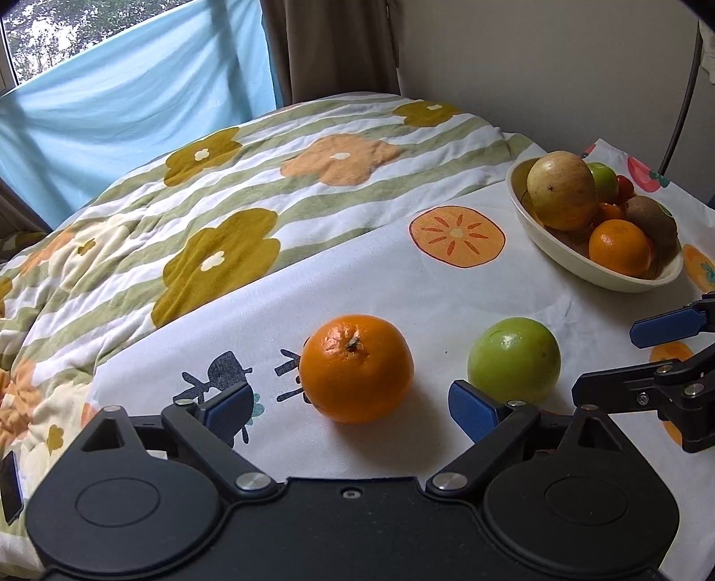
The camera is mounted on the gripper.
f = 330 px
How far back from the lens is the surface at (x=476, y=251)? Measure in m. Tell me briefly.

0.262 metres, roughly.

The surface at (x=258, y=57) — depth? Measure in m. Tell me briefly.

1.076 metres from the camera.

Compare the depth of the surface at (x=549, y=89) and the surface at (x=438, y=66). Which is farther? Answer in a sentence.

The surface at (x=438, y=66) is the farther one.

